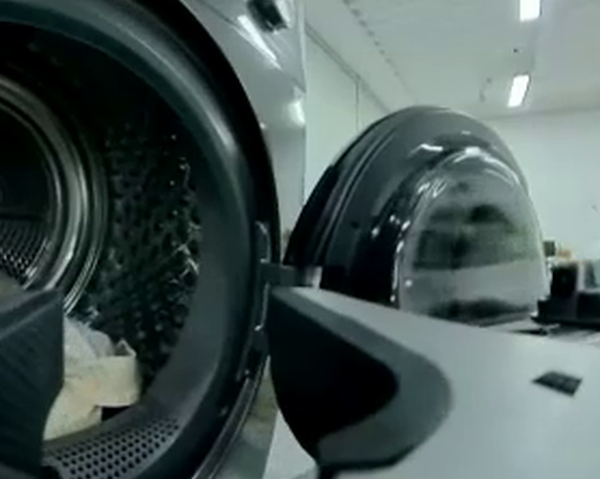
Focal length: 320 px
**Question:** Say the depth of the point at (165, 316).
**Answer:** About 48 centimetres

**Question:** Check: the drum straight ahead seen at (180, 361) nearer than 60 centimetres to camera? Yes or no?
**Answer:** Yes

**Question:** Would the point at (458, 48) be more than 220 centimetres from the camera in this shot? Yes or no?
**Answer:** Yes

